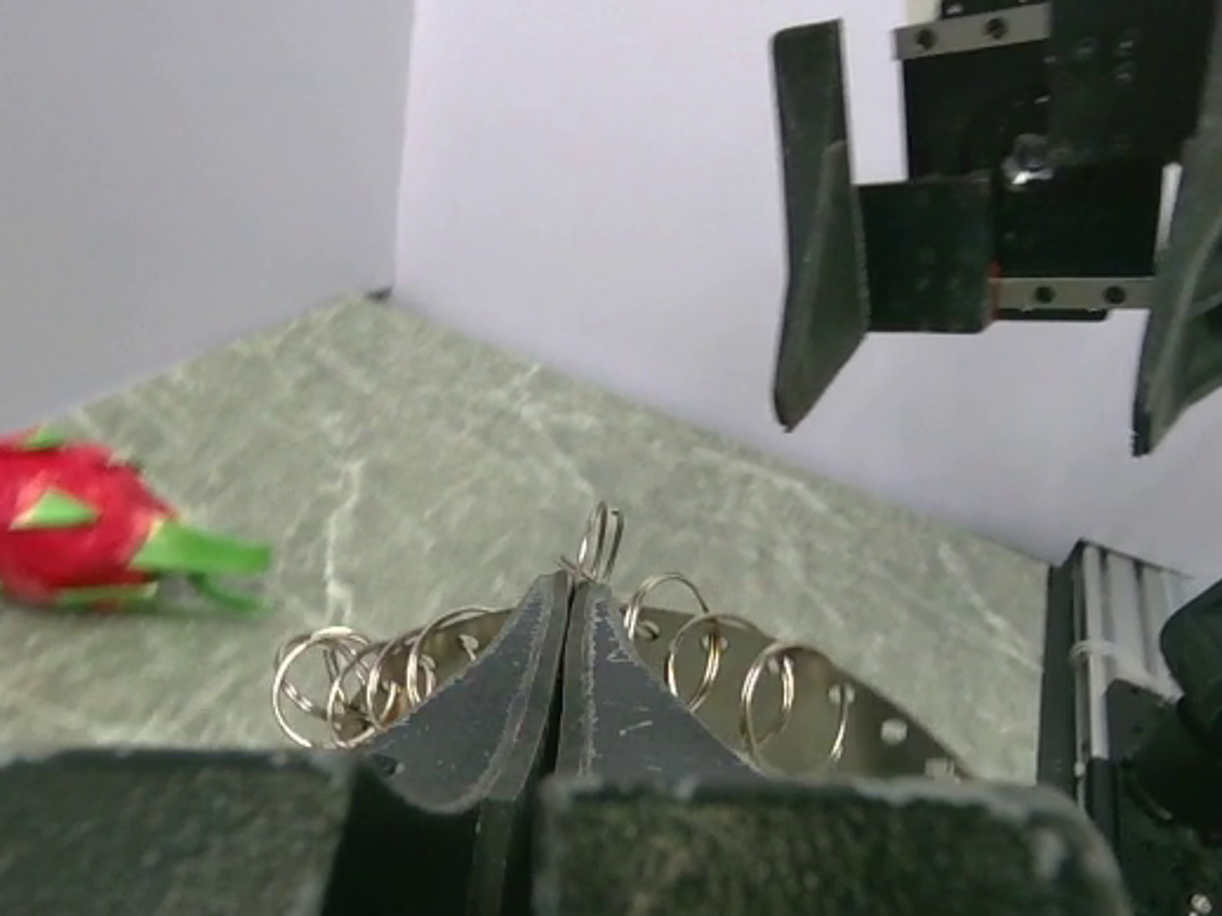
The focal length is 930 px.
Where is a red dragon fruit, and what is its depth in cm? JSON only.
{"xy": [52, 521], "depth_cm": 46.8}
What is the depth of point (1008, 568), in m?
0.748
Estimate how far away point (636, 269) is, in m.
0.850
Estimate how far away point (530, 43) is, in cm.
79.6
